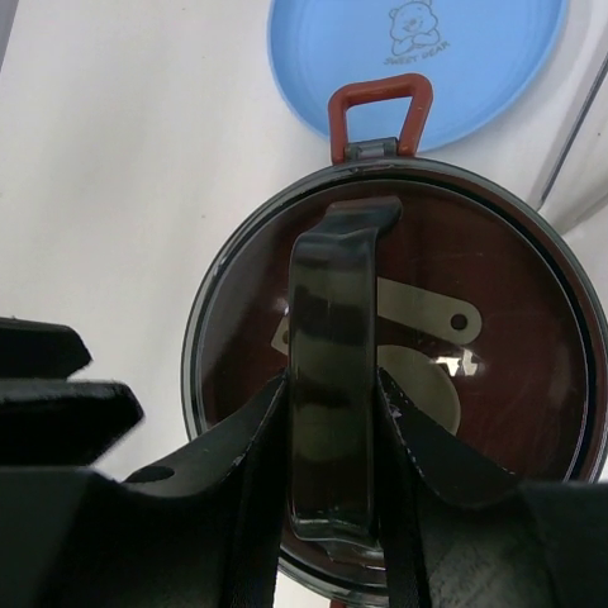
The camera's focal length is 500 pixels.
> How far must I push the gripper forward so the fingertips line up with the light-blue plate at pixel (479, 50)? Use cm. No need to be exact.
Along the gripper's pointing direction, the light-blue plate at pixel (479, 50) lies ahead of the fingertips by 26 cm.
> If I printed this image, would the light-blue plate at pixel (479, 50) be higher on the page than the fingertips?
Yes.
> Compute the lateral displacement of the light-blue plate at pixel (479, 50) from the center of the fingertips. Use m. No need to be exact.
To line the gripper up with the light-blue plate at pixel (479, 50), it needs to move 0.10 m right.
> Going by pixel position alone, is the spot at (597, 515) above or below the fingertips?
In the image, the spot at (597, 515) is below the fingertips.
